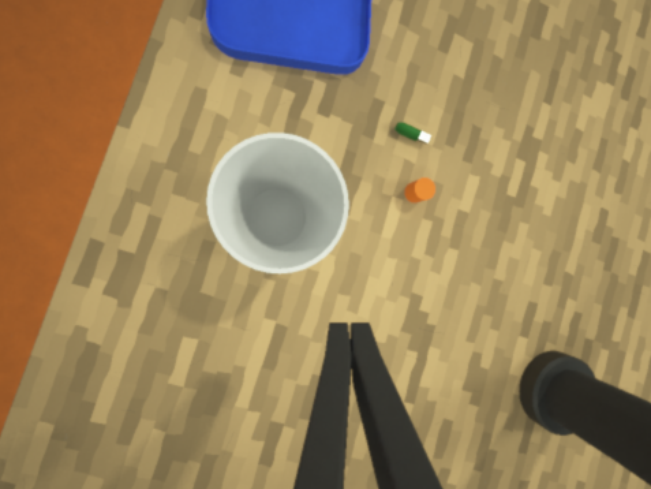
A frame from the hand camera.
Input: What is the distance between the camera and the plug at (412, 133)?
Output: Roughly 29.0 centimeters from the viewpoint.
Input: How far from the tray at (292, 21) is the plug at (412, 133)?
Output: I'd say 16.8 centimeters.
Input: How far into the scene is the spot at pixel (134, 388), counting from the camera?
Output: About 24.9 centimeters from the camera.
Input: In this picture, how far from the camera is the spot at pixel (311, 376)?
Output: Roughly 28.2 centimeters.
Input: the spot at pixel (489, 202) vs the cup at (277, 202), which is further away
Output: Looks like the spot at pixel (489, 202).
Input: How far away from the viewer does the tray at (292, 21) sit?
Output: It's roughly 27.2 centimeters from the lens.
